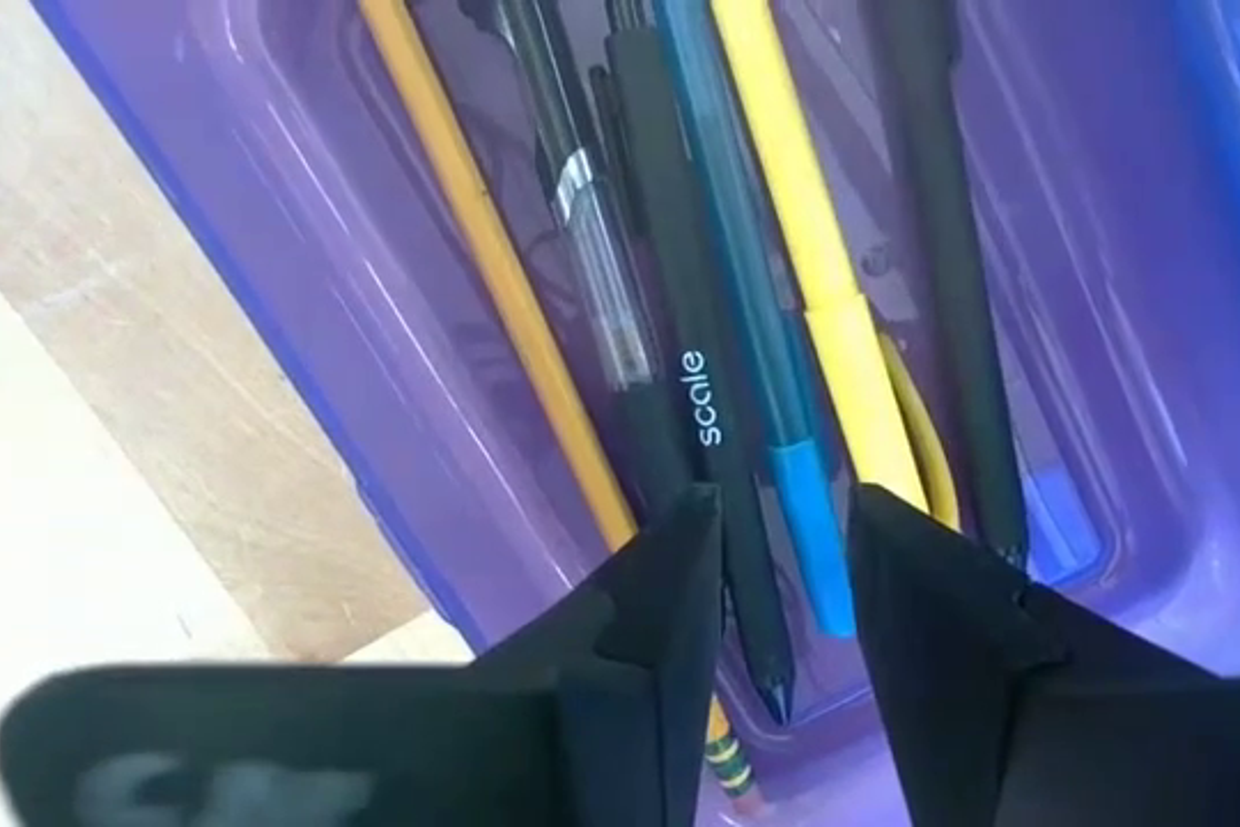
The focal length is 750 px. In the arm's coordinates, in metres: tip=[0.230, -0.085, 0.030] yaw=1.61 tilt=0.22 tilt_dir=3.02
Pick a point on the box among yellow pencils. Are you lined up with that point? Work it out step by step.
Box among yellow pencils: pixel (1169, 437)
Where the gripper would land: (757, 482)
Error right in the image ≈ 0.086 m
Error up in the image ≈ 0.008 m
Image right, in the arm's axes = (cos(yaw), sin(yaw)) = (cos(1.61), sin(1.61)) = (-0.039, 0.999)
Image up, in the arm's axes = (-sin(yaw), cos(yaw)) = (-0.999, -0.039)
Move = error right * image right + error up * image up = 0.086 * (-0.039, 0.999) + 0.008 * (-0.999, -0.039) = (-0.011, 0.086) m
New position = tip + move = (0.230, -0.085) + (-0.011, 0.086) = (0.219, 0.001) m
Distance to move = sqrt((-0.011)^2 + 0.086^2) = 0.087 m
Lined up (within 0.02 m)? 0.087 >= 0.02, so no
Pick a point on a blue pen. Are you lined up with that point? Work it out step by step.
Blue pen: pixel (768, 393)
Where the gripper would land: (757, 482)
Error right in the image ≈ 0.002 m
Error up in the image ≈ 0.017 m
Image right, in the arm's axes = (cos(yaw), sin(yaw)) = (cos(1.61), sin(1.61)) = (-0.039, 0.999)
Image up, in the arm's axes = (-sin(yaw), cos(yaw)) = (-0.999, -0.039)
Move = error right * image right + error up * image up = 0.002 * (-0.039, 0.999) + 0.017 * (-0.999, -0.039) = (-0.017, 0.001) m
New position = tip + move = (0.230, -0.085) + (-0.017, 0.001) = (0.213, -0.084) m
Distance to move = sqrt((-0.017)^2 + 0.001^2) = 0.017 m
Lined up (within 0.02 m)? 0.017 < 0.02, so yes
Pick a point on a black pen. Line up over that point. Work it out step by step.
Black pen: pixel (664, 393)
Where the gripper would land: (757, 482)
Error right in the image ≈ -0.018 m
Error up in the image ≈ 0.018 m
Image right, in the arm's axes = (cos(yaw), sin(yaw)) = (cos(1.61), sin(1.61)) = (-0.039, 0.999)
Image up, in the arm's axes = (-sin(yaw), cos(yaw)) = (-0.999, -0.039)
Move = error right * image right + error up * image up = -0.018 * (-0.039, 0.999) + 0.018 * (-0.999, -0.039) = (-0.017, -0.019) m
New position = tip + move = (0.230, -0.085) + (-0.017, -0.019) = (0.213, -0.104) m
Distance to move = sqrt((-0.017)^2 + (-0.019)^2) = 0.025 m
Lined up to begin with (within 0.02 m)? 0.025 >= 0.02, so no
